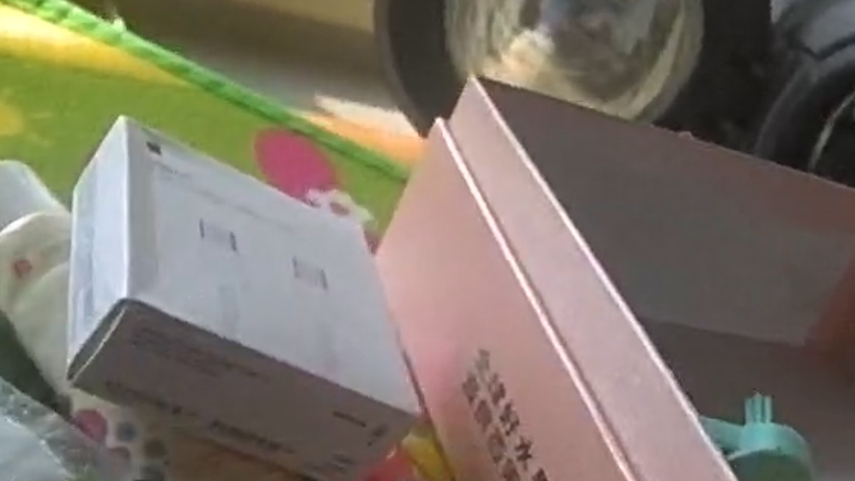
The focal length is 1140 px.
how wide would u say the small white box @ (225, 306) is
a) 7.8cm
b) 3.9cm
a
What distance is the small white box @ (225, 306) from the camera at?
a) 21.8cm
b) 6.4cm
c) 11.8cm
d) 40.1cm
a
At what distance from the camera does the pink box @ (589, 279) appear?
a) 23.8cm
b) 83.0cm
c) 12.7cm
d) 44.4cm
a
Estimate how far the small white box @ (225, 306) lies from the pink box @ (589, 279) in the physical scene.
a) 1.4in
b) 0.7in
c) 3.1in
c
